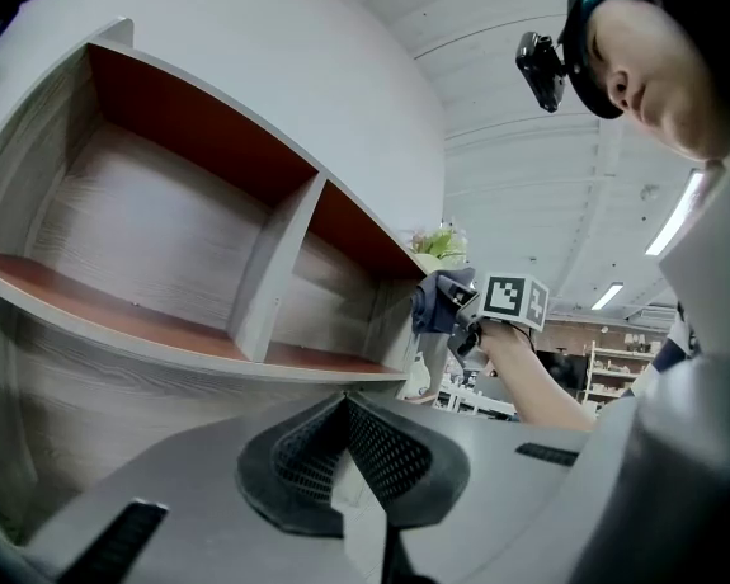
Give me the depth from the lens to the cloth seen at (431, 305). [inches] 14.5 in.
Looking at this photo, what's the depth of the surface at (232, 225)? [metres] 0.230 m.
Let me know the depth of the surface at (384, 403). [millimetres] 92 mm.
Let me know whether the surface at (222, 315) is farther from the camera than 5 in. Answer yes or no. Yes.
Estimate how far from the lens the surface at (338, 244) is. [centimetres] 36.0 cm.
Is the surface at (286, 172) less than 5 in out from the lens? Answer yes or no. No.
